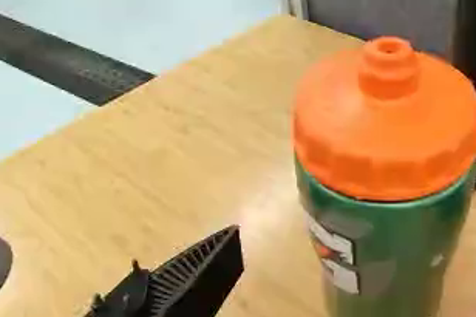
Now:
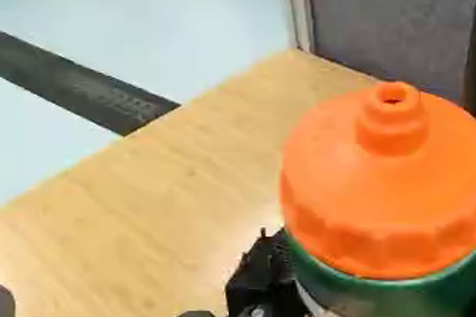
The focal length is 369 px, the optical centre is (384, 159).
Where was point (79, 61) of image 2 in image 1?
[67, 38]
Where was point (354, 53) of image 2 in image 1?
[348, 17]
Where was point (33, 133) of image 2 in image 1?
[26, 112]
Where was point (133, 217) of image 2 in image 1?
[128, 172]
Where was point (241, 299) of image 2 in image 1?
moved
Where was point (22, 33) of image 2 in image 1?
[11, 12]
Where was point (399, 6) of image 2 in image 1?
out of view
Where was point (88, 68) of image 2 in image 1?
[80, 47]
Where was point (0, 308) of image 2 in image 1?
out of view
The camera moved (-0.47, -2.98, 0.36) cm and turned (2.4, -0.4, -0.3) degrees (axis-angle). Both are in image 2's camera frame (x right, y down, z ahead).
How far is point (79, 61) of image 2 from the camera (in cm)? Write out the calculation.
In image 1: (67, 38)
Lens distortion: small
With the camera's turn undone = (67, 38) rotated by (-2.4, 0.4, 0.3) degrees = (76, 54)
Parallax in y = 54 − 61 = -7 px, too small to triangulate
Depth ≈ 196.6 cm
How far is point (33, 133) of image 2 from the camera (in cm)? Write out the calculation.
In image 1: (26, 112)
Lens distortion: too large to triangulate
Depth ≈ 152.8 cm
